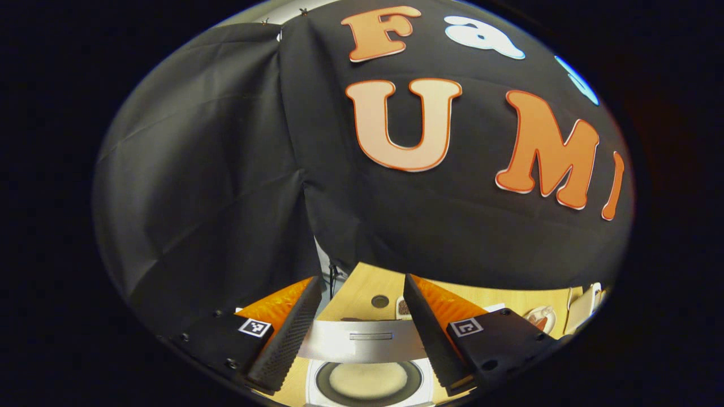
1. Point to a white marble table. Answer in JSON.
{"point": null}
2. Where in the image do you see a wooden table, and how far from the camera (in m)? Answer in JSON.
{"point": [356, 288], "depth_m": 0.543}
